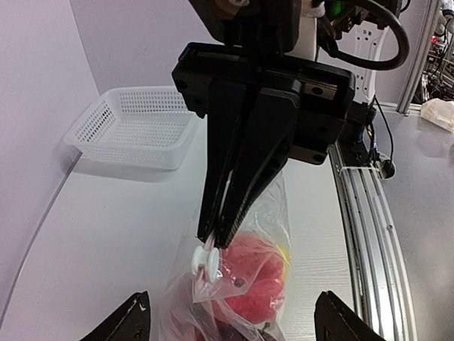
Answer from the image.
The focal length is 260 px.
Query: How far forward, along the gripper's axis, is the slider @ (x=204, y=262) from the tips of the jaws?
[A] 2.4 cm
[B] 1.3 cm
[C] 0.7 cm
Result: [A] 2.4 cm
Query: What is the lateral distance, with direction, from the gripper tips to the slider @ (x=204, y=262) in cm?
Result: left by 1.3 cm
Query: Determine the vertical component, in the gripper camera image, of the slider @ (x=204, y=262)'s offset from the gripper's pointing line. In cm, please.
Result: up by 0.3 cm
